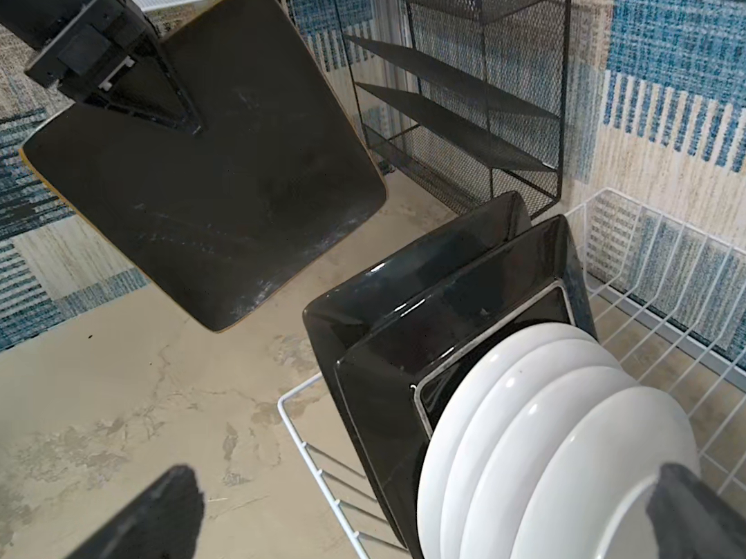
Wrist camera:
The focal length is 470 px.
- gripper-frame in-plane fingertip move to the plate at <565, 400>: right: 89 millimetres and down: 130 millimetres
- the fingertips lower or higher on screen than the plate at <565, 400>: lower
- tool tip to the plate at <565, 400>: 220 millimetres
